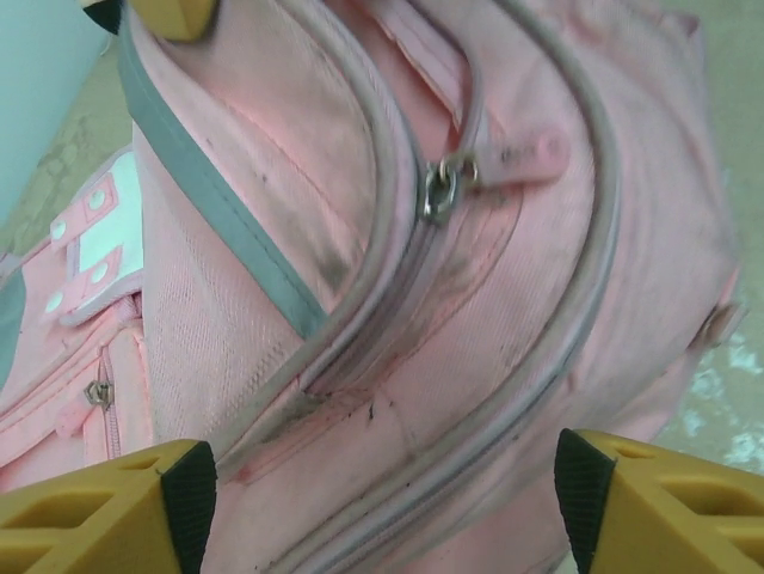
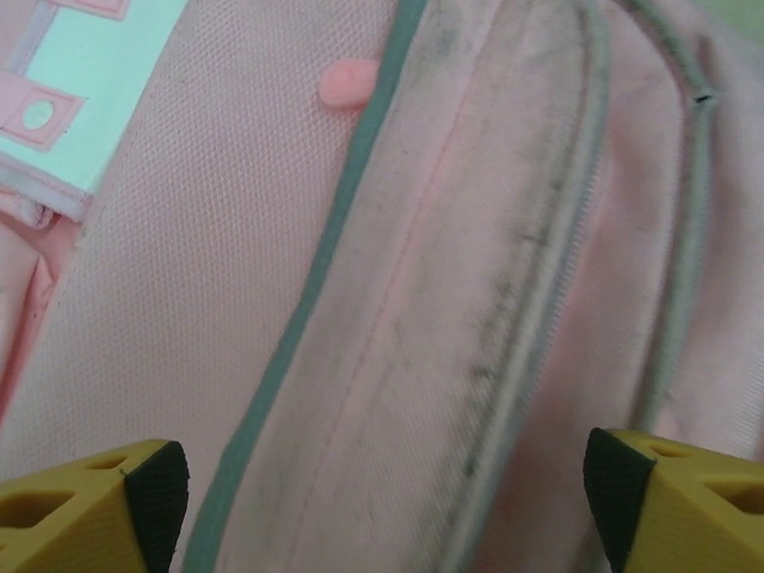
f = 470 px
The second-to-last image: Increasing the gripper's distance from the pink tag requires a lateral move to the right.
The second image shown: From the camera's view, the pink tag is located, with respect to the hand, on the left.
